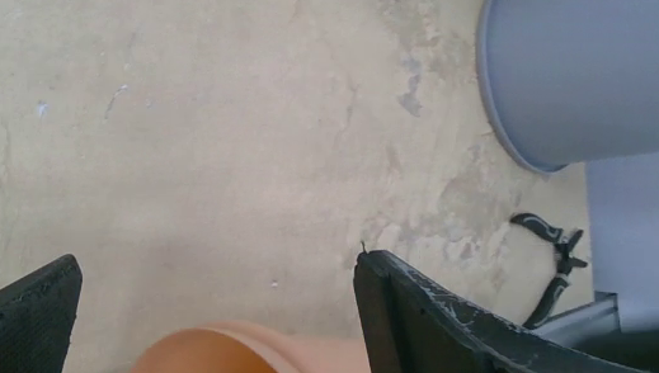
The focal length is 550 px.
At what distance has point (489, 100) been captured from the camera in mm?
615

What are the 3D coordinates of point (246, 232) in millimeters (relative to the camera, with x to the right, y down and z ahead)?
(-63, 34, 405)

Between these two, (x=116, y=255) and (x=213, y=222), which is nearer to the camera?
(x=116, y=255)

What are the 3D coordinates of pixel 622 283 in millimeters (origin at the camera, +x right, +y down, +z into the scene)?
(387, 129, 788)

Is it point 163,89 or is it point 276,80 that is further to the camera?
point 276,80

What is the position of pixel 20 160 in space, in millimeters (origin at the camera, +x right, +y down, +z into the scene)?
(-181, -15, 298)

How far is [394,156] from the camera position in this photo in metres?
0.519

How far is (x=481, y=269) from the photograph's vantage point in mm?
607

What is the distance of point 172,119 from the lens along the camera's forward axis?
36.5 cm

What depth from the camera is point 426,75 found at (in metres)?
0.555

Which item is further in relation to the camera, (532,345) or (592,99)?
(592,99)

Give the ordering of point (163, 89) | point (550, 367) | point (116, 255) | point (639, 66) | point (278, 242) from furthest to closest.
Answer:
point (639, 66) → point (278, 242) → point (163, 89) → point (116, 255) → point (550, 367)

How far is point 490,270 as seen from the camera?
24.28 inches

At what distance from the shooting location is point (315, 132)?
45.4 cm

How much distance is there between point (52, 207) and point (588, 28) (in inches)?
19.92

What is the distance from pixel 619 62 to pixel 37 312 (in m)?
0.559

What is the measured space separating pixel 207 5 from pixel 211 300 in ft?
0.699

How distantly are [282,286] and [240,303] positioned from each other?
40 mm

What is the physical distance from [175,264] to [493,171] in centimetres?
39.3

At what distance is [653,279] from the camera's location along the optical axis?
0.762 meters

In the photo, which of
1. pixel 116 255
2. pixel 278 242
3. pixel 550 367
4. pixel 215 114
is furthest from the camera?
pixel 278 242

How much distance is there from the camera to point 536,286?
67.9 centimetres

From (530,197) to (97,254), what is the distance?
0.517m
